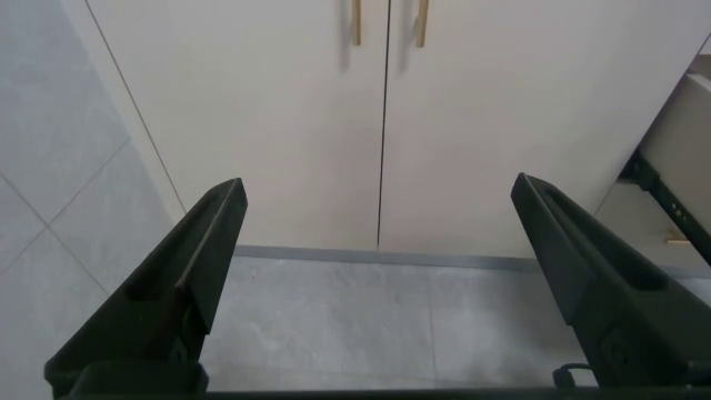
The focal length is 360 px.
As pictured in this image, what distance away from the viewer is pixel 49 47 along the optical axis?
0.461 meters

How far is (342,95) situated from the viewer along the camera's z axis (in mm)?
532

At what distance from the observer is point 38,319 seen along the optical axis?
0.471 metres

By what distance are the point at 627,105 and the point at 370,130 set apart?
1.237 ft

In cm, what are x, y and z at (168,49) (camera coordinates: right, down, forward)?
(-25.3, -21.1, 49.8)

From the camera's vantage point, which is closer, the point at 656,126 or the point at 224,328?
the point at 656,126

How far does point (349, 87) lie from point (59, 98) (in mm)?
389

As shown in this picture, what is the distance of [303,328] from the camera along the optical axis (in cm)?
76.8

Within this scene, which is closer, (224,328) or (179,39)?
(179,39)

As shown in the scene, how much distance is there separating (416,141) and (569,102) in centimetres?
22.7

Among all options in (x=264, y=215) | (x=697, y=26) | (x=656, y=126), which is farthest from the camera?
(x=264, y=215)

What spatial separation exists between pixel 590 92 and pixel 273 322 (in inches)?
27.95

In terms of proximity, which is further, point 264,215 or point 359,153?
point 264,215

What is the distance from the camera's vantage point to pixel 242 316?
30.97 inches

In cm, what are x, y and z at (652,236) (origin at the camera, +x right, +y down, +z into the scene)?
(59.2, 6.8, 69.6)

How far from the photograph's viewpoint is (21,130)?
0.439 m

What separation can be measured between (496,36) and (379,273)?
571 mm

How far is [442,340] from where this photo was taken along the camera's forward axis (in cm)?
74.7

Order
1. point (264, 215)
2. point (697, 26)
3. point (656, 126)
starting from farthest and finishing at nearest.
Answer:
point (264, 215), point (656, 126), point (697, 26)

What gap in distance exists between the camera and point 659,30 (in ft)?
1.471

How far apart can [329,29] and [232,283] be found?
0.614 m

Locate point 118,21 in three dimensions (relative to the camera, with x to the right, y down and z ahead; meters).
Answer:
(-0.308, -0.239, 0.476)

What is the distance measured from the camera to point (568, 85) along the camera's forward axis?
50.2 cm
